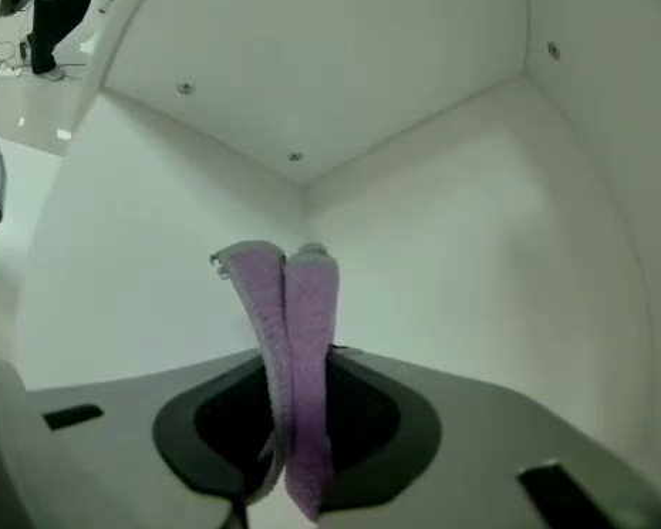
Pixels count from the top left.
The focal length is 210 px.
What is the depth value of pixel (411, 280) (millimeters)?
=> ~206mm
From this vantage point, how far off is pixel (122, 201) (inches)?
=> ~3.5in
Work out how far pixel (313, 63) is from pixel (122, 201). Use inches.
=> ~6.5in
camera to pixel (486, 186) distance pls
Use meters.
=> ~0.174m
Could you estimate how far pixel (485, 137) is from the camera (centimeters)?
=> ~17.3cm
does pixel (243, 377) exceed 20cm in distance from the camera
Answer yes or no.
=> no
